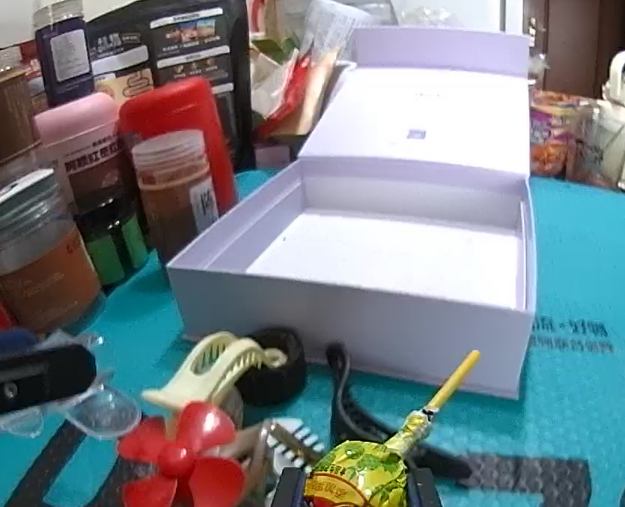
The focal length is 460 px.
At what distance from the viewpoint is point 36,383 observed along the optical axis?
0.404 feet

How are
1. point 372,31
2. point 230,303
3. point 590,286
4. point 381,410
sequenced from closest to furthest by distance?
point 381,410
point 230,303
point 590,286
point 372,31

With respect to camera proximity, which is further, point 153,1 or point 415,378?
point 153,1

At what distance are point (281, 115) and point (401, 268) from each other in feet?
0.937

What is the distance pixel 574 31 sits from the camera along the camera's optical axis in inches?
120.98

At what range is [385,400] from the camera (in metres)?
0.241

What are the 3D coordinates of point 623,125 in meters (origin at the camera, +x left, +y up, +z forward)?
(-0.384, 0.189, 0.479)

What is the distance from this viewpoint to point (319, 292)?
250 millimetres

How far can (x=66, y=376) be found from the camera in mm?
139

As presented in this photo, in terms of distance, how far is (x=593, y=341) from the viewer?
26.3cm

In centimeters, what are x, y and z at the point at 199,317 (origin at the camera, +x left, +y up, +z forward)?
(7.5, -4.0, 29.7)

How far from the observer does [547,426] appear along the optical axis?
20.9 cm

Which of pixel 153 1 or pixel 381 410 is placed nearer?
pixel 381 410

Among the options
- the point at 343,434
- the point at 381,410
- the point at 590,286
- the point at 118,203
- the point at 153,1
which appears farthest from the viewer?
the point at 153,1

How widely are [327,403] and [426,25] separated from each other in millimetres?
780

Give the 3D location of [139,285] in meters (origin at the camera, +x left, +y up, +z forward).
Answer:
(0.154, -0.023, 0.392)

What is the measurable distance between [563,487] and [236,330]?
0.696 ft

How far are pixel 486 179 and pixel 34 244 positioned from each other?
379mm

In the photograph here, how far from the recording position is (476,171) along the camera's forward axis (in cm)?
39.9

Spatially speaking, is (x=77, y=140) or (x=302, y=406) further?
(x=77, y=140)

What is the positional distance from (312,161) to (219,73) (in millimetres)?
183

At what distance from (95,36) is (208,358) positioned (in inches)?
18.47

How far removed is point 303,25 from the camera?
73.6 centimetres
